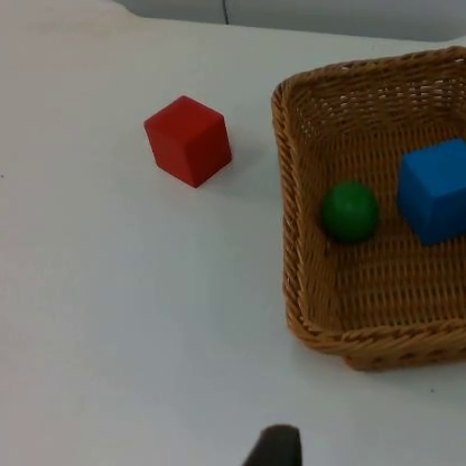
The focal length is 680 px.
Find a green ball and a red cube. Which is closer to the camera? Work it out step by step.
Green ball: pixel (348, 212), depth ≈ 48.9 cm
Red cube: pixel (188, 139), depth ≈ 54.9 cm
Comparison: 48.9 < 54.9
Closer: green ball
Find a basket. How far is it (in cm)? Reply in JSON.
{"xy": [310, 325], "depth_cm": 40.2}
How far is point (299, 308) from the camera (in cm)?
41.2
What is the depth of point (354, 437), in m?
0.425
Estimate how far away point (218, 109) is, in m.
0.654
